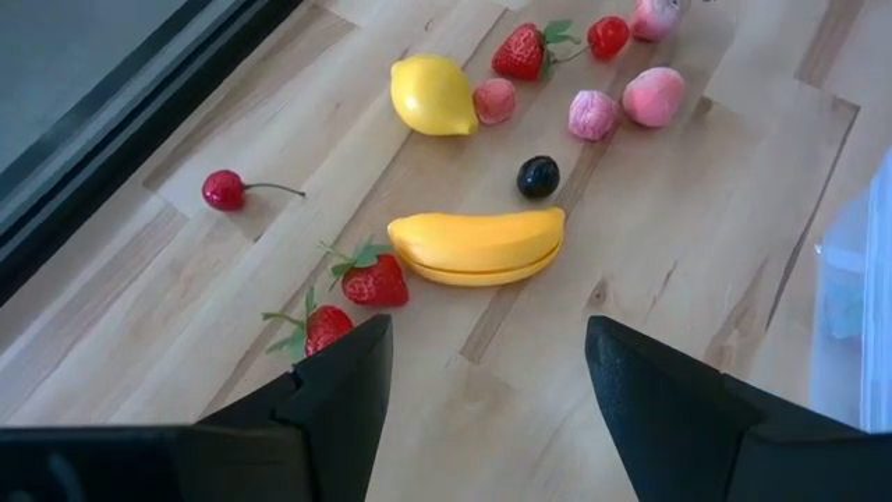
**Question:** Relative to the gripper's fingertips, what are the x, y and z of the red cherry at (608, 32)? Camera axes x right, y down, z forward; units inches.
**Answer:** [3.6, -6.3, 6.9]

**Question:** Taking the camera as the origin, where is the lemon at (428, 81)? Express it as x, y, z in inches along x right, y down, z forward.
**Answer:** [-0.5, -3.8, 9.9]

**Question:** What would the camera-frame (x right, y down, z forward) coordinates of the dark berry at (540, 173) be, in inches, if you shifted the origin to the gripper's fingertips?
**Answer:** [1.6, -2.5, 5.5]

